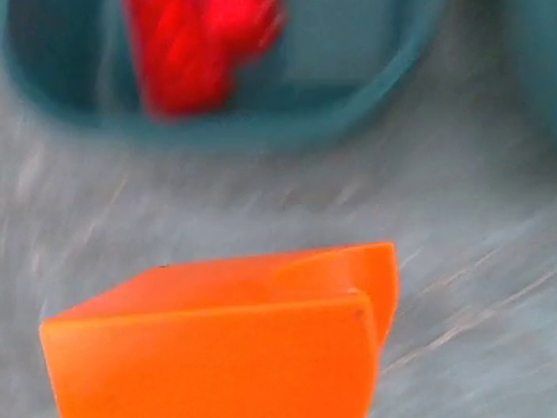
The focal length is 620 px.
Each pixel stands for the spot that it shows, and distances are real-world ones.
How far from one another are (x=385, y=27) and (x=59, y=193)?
0.544 ft

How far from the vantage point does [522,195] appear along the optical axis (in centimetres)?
25.2

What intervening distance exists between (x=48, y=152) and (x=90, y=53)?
5.3cm

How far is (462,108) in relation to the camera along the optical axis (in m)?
0.262

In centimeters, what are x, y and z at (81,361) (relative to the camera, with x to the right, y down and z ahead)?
(-2.1, 1.7, 6.4)

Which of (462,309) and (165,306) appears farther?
(462,309)

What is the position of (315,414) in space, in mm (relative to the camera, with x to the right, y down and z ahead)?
(4, 21, 64)

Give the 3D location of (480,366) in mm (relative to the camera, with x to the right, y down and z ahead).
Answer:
(77, 61, 244)

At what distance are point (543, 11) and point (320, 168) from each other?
4.10 inches

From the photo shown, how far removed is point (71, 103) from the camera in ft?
0.852

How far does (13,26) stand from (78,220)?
9.3cm

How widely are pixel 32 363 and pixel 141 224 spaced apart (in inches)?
3.37

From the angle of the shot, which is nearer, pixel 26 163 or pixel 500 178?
pixel 500 178

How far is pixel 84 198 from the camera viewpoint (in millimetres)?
288

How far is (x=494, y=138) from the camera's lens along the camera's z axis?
0.846 ft

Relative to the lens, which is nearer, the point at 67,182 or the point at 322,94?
the point at 322,94

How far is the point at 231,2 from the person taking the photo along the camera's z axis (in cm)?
25.2

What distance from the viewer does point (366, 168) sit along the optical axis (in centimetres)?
26.5

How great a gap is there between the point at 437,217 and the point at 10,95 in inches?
8.48

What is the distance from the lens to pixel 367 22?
0.272m

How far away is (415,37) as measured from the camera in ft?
0.663

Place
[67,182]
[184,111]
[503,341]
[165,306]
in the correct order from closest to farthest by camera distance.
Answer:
[165,306], [503,341], [184,111], [67,182]

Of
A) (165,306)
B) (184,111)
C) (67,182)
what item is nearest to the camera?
(165,306)
